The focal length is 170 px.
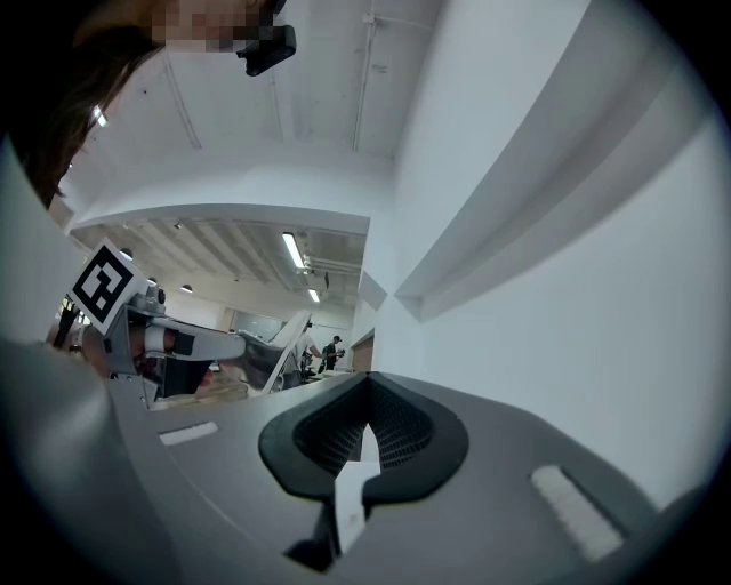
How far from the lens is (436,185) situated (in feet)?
1.647

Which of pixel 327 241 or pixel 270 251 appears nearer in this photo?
pixel 327 241

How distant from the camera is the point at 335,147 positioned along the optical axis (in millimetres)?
1509

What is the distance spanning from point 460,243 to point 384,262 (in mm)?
558

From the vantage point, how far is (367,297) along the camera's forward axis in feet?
4.011

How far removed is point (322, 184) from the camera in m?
1.282

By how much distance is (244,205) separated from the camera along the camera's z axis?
44.95 inches

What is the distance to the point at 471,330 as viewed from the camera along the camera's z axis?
19.29 inches

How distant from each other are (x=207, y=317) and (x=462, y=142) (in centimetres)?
856.1

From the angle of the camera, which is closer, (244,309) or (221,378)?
(221,378)

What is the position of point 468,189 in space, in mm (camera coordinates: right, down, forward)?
(230, -230, 324)

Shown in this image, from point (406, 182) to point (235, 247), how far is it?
15.499 feet

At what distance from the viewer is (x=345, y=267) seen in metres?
3.349

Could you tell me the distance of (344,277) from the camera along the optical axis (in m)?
4.457

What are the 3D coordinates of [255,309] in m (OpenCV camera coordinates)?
(-4.026, 0.666, 5.575)

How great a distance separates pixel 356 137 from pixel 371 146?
0.579ft

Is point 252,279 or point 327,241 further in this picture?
point 252,279

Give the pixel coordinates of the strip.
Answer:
(191, 433)
